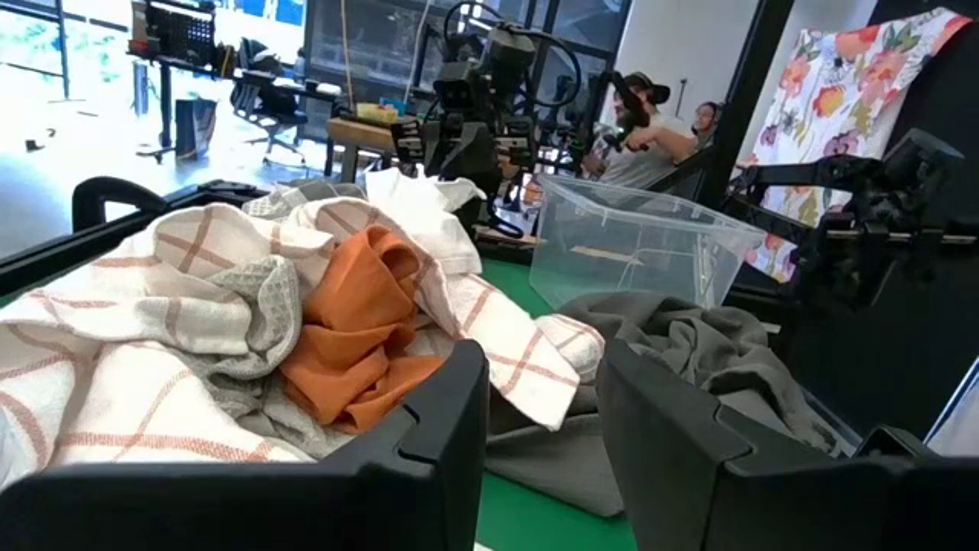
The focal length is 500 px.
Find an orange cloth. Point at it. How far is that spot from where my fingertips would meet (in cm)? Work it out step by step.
Where the fingertips would meet: at (539, 366), depth ≈ 11.0 cm
Orange cloth: at (352, 374), depth ≈ 33.5 cm
Ahead = object depth − fingertip depth = 33.5 − 11.0 = 22.5 cm
Right of the fingertips ≈ -10.6 cm
Down from the fingertips ≈ 4.5 cm
Distance = √(ahead² + right² + down²) = √(22.5² + (-10.6)² + 4.5²) = 25.3 cm
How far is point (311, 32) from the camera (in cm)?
351.4
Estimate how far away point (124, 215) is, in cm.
62.0
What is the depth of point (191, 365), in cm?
30.3
